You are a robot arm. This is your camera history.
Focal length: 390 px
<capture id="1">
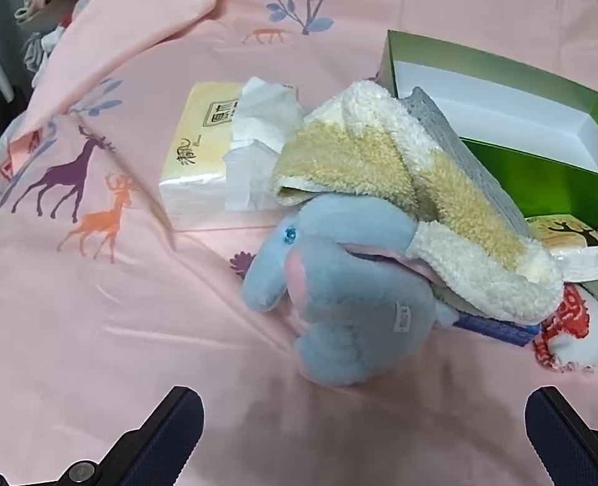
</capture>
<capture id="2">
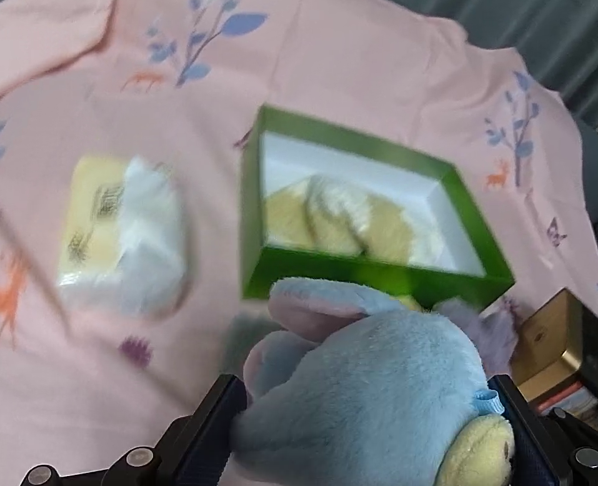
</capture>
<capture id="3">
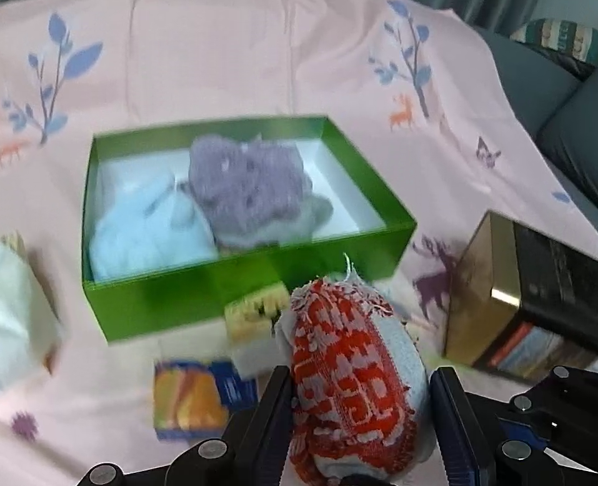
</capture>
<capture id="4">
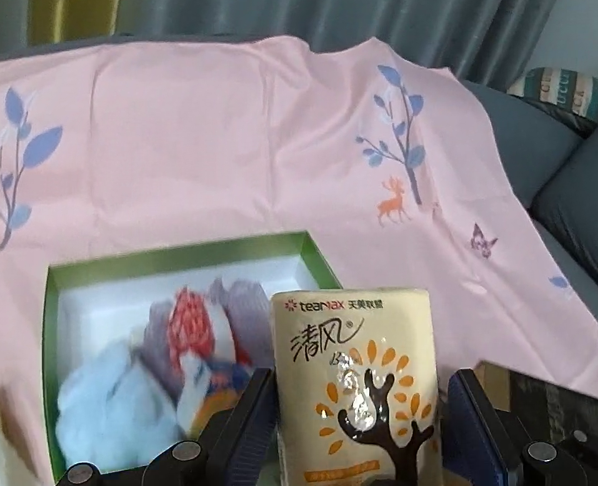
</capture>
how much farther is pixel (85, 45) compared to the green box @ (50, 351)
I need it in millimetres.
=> 202
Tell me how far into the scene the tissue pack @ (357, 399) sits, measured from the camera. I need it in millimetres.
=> 102
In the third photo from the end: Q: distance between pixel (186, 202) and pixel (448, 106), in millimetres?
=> 485
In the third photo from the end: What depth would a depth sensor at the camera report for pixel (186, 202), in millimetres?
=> 363
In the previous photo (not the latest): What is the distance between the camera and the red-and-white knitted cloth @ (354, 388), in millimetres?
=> 96
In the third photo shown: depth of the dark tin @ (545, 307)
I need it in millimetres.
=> 236
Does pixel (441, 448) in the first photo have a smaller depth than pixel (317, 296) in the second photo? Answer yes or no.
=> no
